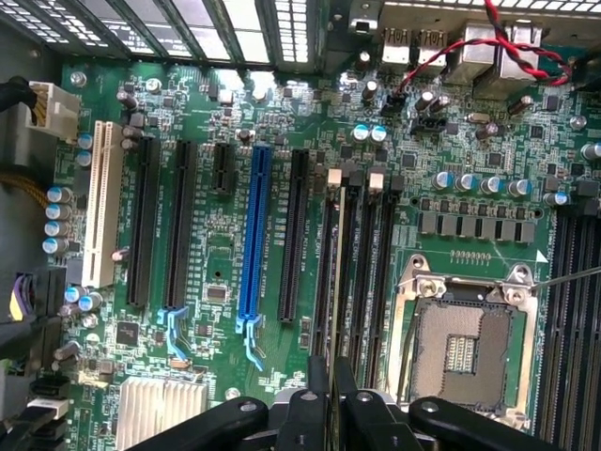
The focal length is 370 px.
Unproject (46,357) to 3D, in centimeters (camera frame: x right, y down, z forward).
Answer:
(-13.5, 6.8, 19.4)

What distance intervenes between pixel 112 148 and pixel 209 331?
0.357ft

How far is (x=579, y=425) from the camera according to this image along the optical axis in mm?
197

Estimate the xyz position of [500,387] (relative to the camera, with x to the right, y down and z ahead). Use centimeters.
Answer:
(10.8, 8.5, 19.8)

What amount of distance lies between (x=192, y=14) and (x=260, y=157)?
0.230 feet

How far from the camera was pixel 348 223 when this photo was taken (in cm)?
19.9

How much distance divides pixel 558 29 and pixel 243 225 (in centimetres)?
17.8

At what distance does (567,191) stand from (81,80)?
0.271 metres

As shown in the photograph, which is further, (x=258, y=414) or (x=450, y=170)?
(x=450, y=170)

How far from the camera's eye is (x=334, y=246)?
0.652 feet

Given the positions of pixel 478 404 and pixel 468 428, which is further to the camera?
pixel 478 404

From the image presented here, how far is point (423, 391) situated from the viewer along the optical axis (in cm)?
19.8

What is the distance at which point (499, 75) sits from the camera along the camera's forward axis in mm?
169

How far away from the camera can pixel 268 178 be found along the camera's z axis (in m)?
0.194

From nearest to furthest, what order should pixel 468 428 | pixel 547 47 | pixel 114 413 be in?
1. pixel 468 428
2. pixel 547 47
3. pixel 114 413

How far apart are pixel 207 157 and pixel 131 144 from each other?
0.038 meters

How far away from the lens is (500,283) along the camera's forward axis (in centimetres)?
19.5

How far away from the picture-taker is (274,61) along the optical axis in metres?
0.189

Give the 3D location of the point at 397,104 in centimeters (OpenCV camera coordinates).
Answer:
(4.9, -6.3, 18.5)

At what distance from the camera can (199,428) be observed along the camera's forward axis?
89 mm

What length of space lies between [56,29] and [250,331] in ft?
0.568

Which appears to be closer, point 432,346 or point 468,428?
point 468,428

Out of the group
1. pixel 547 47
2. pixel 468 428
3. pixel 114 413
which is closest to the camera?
pixel 468 428
